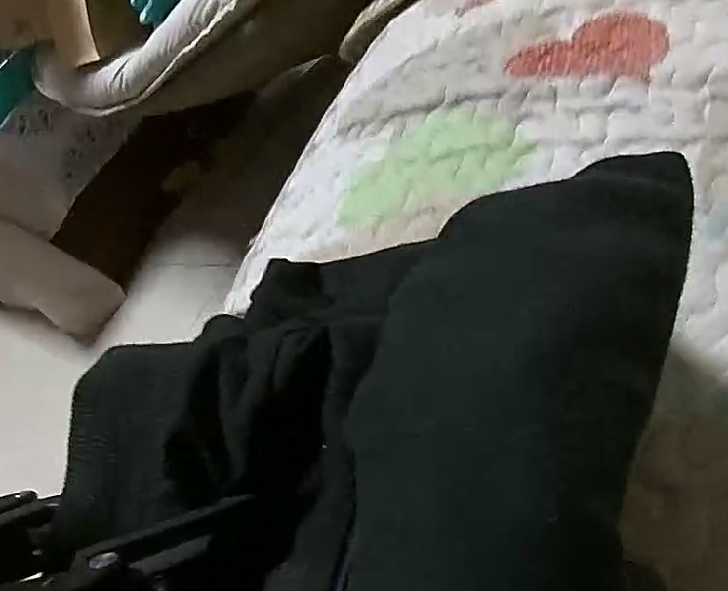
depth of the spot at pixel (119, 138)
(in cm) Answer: The spot at pixel (119, 138) sits about 115.0 centimeters away.
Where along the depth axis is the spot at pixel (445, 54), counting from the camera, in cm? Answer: The spot at pixel (445, 54) sits about 36.3 centimeters away.
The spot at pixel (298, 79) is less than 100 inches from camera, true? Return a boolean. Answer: True
